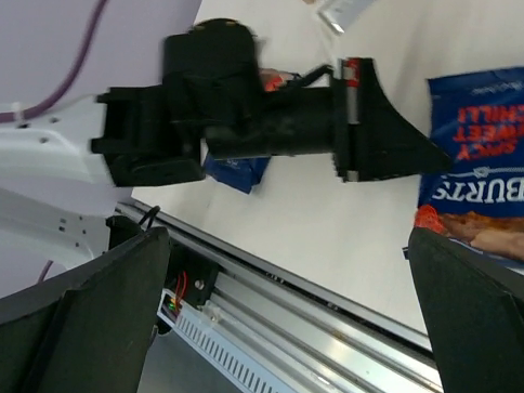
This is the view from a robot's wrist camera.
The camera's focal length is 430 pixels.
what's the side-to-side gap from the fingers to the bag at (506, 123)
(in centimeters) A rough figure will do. 18 centimeters right
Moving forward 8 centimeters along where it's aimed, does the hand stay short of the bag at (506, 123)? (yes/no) yes
